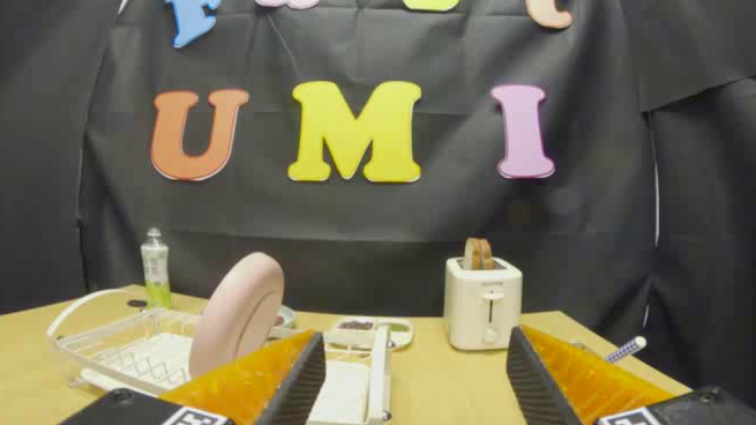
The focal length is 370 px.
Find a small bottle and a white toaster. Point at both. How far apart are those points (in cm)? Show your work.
Small bottle: at (156, 270), depth: about 60.1 cm
White toaster: at (483, 300), depth: about 59.6 cm
Offset across the image: about 64.8 cm
Depth offset = 60.1 - 59.6 = 0.5 cm
Distance = sqrt(offset across the image^2 + depth offset^2) = sqrt(64.8^2 + 0.5^2) = 64.8 cm
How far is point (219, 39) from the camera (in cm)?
95.4
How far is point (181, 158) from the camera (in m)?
0.90
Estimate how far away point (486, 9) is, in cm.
107.6
